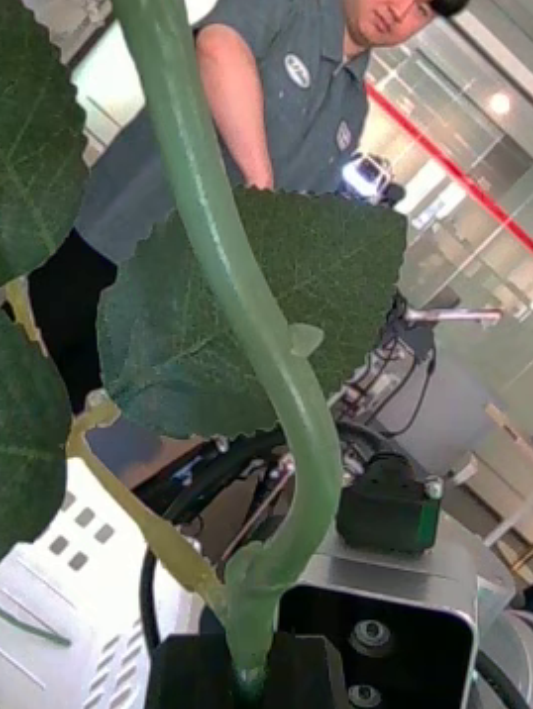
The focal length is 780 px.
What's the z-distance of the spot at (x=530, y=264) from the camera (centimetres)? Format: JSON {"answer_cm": 447.4}
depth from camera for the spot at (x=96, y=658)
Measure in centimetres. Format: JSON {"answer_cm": 73.3}
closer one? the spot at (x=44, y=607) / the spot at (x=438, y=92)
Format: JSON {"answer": "spot at (x=44, y=607)"}
